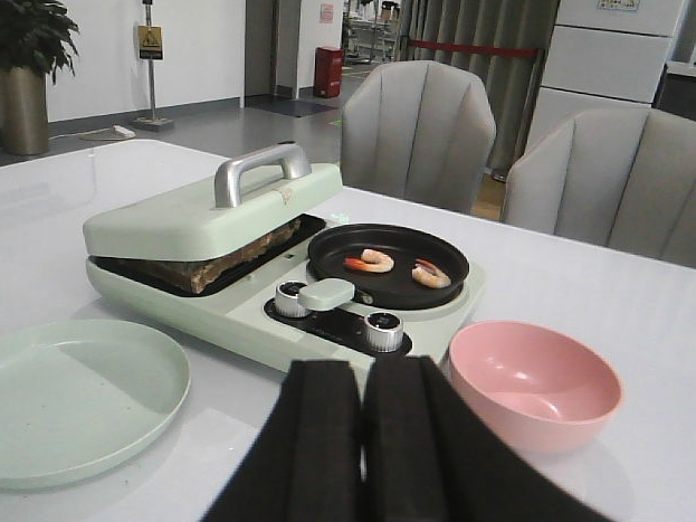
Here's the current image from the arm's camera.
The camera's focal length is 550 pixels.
| farther target (the point at 222,296, the point at 615,151) | point at 615,151 |
| farther from camera (the point at 666,186 vs the point at 377,233) | point at 666,186 |
| depth to the point at 604,283 (cm) | 73.9 |
| the point at 190,372 depth from viewpoint (cm) | 44.2 |
